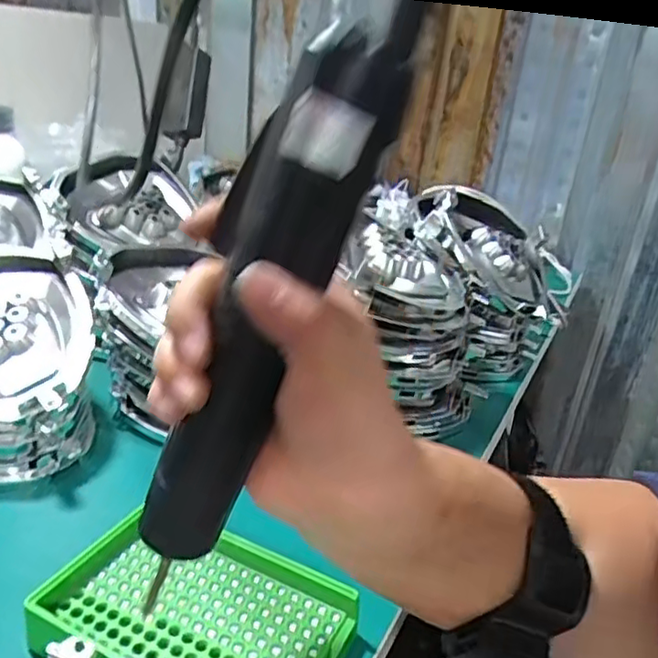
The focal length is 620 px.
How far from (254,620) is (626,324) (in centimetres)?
83.0

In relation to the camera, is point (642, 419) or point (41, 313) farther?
point (642, 419)

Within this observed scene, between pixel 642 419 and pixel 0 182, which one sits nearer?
pixel 0 182

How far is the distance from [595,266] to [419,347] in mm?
619

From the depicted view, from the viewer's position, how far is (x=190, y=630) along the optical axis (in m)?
0.300

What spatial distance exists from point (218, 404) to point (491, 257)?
0.385 metres

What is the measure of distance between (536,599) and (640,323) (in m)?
0.805

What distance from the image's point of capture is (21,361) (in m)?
0.411

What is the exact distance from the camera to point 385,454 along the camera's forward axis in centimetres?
22.0

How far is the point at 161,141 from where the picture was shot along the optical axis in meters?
0.849

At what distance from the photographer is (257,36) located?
42.44 inches

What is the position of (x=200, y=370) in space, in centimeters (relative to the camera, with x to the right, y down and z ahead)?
(-4.4, 1.4, 21.4)

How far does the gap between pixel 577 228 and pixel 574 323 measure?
148 millimetres

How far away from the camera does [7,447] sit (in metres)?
0.399

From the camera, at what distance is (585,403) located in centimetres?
105.3

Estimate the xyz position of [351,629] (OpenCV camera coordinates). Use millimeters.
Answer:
(11, 150, 308)

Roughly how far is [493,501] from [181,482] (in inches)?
5.22

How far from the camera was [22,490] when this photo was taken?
1.323 ft

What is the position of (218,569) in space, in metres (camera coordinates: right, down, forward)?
(-0.060, 0.131, 0.337)

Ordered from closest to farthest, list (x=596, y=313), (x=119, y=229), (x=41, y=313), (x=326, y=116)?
(x=326, y=116)
(x=41, y=313)
(x=119, y=229)
(x=596, y=313)

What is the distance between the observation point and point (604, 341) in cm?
100.3

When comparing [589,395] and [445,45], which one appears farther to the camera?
[589,395]

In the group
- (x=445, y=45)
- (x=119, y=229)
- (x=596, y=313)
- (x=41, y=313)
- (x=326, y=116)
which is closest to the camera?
(x=326, y=116)
